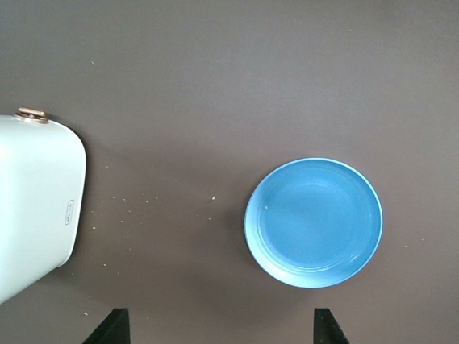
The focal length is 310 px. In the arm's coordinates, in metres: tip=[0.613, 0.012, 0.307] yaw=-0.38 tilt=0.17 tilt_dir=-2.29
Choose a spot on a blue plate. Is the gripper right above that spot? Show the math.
Blue plate: at (313, 221)
Going straight down, the gripper lands at: (247, 185)
Error right in the image: about 0.099 m
Error up in the image: about -0.056 m
Image right, in the arm's axes = (cos(yaw), sin(yaw)) = (cos(-0.38), sin(-0.38)) = (0.929, -0.371)
Image up, in the arm's axes = (-sin(yaw), cos(yaw)) = (0.371, 0.929)
Move = error right * image right + error up * image up = 0.099 * (0.929, -0.371) + (-0.056) * (0.371, 0.929) = (0.071, -0.089) m
Goal = tip + move = (0.613, 0.012) + (0.071, -0.089) = (0.684, -0.077) m
Distance to move = sqrt(0.071^2 + (-0.089)^2) = 0.114 m
Lined up (within 0.02 m)? 0.114 >= 0.02, so no
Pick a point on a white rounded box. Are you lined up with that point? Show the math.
White rounded box: at (27, 209)
Going straight down, the gripper lands at: (247, 185)
Error right in the image: about -0.248 m
Error up in the image: about 0.002 m
Image right, in the arm's axes = (cos(yaw), sin(yaw)) = (cos(-0.38), sin(-0.38)) = (0.929, -0.371)
Image up, in the arm's axes = (-sin(yaw), cos(yaw)) = (0.371, 0.929)
Move = error right * image right + error up * image up = -0.248 * (0.929, -0.371) + 0.002 * (0.371, 0.929) = (-0.230, 0.094) m
Goal = tip + move = (0.613, 0.012) + (-0.230, 0.094) = (0.383, 0.106) m
Distance to move = sqrt((-0.230)^2 + 0.094^2) = 0.248 m
Lined up (within 0.02 m)? 0.248 >= 0.02, so no
